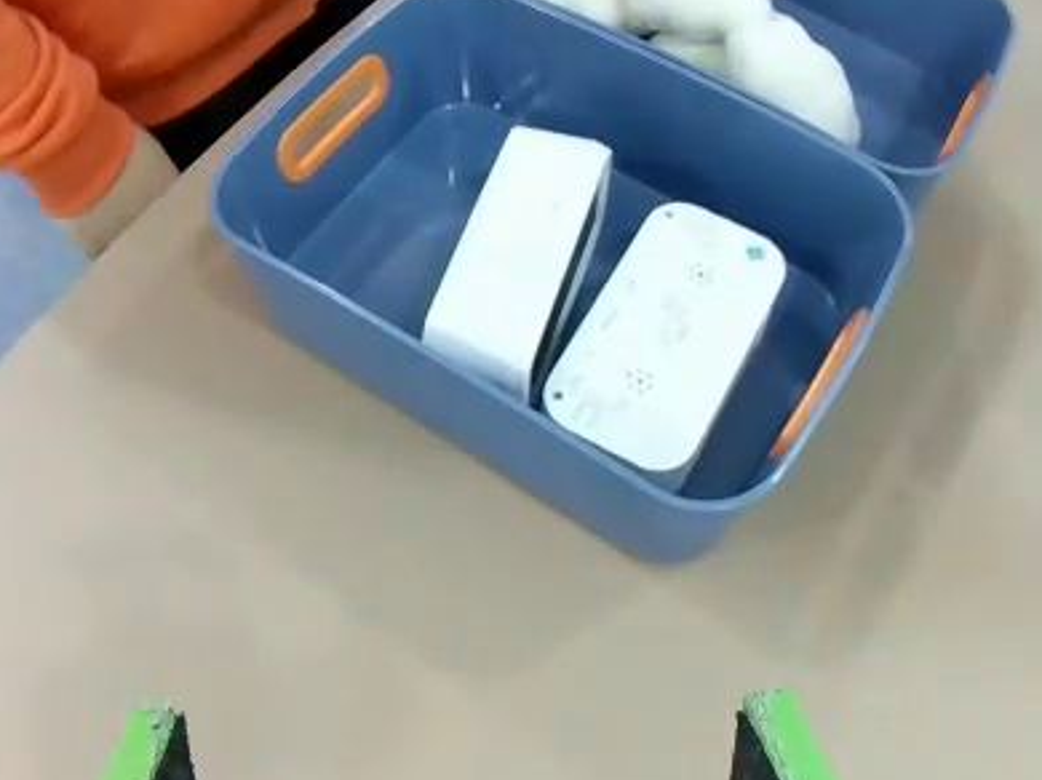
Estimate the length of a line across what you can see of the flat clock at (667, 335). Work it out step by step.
Physical span: about 7.0 cm
Edges: (596, 298), (738, 372)
Apparent span = sqrt((738 - 596)^2 + (372 - 298)^2) = 160 px
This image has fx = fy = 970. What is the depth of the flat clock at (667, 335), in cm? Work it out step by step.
Depth = focal length * physical span / apparent span = 970 * 7.0 / 160 = 42.4 cm
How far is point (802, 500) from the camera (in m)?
0.447
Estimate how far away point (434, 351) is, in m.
0.406
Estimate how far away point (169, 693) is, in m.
0.420
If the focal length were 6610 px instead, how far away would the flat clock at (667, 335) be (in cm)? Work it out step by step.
Depth = focal length * physical span / apparent span = 6610 * 7.0 / 160 = 289.2 cm
